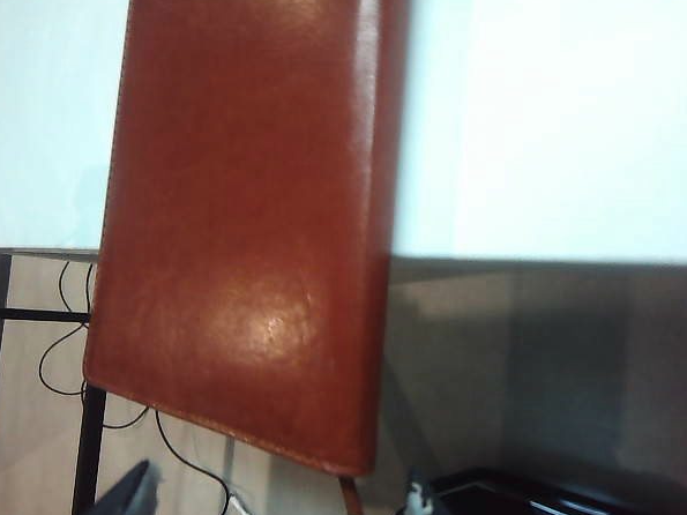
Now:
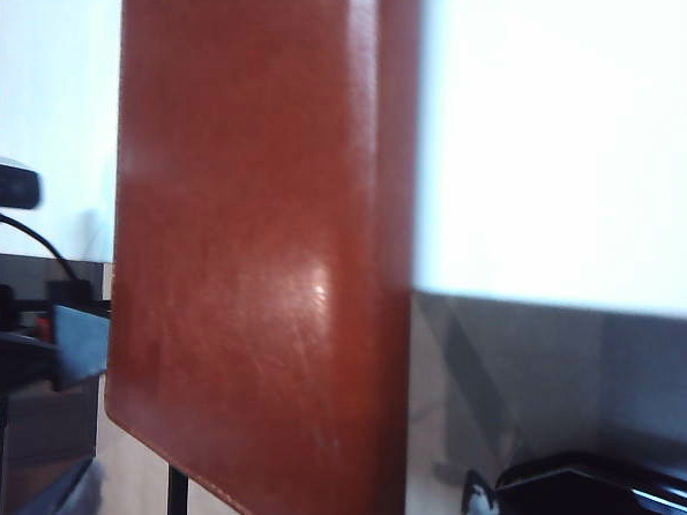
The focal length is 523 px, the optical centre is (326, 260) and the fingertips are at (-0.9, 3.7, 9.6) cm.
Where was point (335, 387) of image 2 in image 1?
[332, 319]
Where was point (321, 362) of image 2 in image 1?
[322, 304]
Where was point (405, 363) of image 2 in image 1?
[385, 307]
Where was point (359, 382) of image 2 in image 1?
[353, 317]
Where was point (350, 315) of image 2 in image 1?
[347, 266]
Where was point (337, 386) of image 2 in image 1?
[334, 319]
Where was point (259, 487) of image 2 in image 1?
[257, 414]
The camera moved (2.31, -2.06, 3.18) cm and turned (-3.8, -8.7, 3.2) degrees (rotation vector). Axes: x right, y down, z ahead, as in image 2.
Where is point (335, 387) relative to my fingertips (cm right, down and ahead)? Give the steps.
Same point in image 1: (332, 319)
Lens distortion: small
Without the rotation = (332, 319) rotated by (3.8, 8.7, -3.2) degrees = (414, 282)
Shift in y = 282 - 387 = -105 px
Pixels from centre = 282 - 260 = 22 px
Depth = (focal length * move down - pixels from centre * move ahead) / shift = (523 * (-2.06) - 22 * 3.18) / (-105) = (-1077.38 - 69.96) / (-105) = -1147.34 / (-105) = 10.9 cm
Right of the camera = (x - centre x) * depth / focal length = (335 - 326) * 10.9 / 523 = 0.2 cm
Down from the camera = (y - centre y) * depth / focal length = (387 - 260) * 10.9 / 523 = 2.6 cm
Offset = (right, down, depth) - fingertips = (0.2, 2.6, 10.9) - (-0.9, 3.7, 9.6) = (1.1, -1.1, 1.3) cm
Between the fingers? no
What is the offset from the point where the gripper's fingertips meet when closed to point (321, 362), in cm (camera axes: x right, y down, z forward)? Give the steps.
Same point in image 1: (322, 304)
Lens distortion: small
Without the rotation = (322, 304) rotated by (3.8, 8.7, -3.2) degrees = (403, 267)
Shift in y = 267 - 362 = -95 px
Pixels from centre = 267 - 260 = 7 px
Depth = (focal length * move down - pixels from centre * move ahead) / shift = (523 * (-2.06) - 7 * 3.18) / (-95) = (-1077.38 - 22.26) / (-95) = -1099.64 / (-95) = 11.6 cm
Right of the camera = (x - centre x) * depth / focal length = (321 - 326) * 11.6 / 523 = -0.1 cm
Down from the camera = (y - centre y) * depth / focal length = (362 - 260) * 11.6 / 523 = 2.3 cm
Offset = (right, down, depth) - fingertips = (-0.1, 2.3, 11.6) - (-0.9, 3.7, 9.6) = (0.8, -1.4, 2.0) cm
Between the fingers? no
